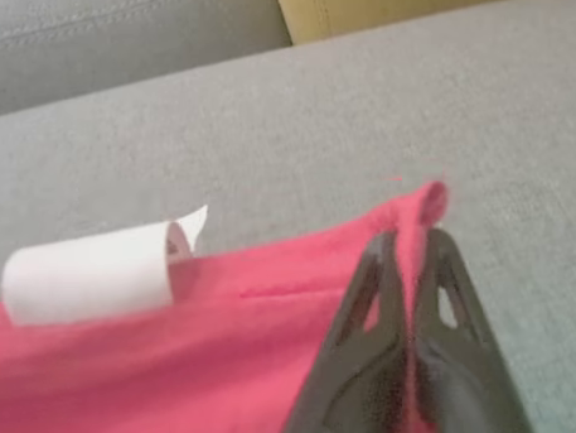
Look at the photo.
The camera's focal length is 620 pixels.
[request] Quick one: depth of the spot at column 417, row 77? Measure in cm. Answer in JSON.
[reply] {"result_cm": 28.1}
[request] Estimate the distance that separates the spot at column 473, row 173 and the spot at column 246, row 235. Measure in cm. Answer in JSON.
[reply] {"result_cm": 8.6}
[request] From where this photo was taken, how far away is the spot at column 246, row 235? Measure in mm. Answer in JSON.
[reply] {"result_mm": 227}
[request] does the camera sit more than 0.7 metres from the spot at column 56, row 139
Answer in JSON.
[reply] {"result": false}
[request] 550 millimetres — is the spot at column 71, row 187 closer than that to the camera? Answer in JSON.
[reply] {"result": true}
